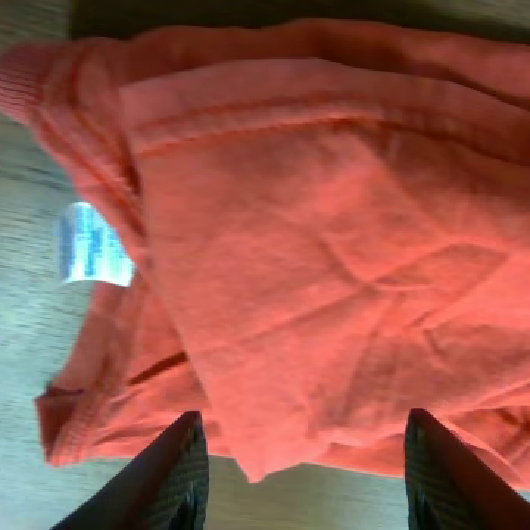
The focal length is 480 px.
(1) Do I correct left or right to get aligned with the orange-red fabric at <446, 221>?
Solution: right
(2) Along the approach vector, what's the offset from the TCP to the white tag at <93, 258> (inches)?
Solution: 2.8
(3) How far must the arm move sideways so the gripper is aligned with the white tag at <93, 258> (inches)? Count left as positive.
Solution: 2.8
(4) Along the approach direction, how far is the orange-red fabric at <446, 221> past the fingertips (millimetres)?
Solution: 37
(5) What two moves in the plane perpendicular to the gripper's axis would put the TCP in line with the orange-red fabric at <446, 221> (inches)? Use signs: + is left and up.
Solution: [-1.3, 1.2]
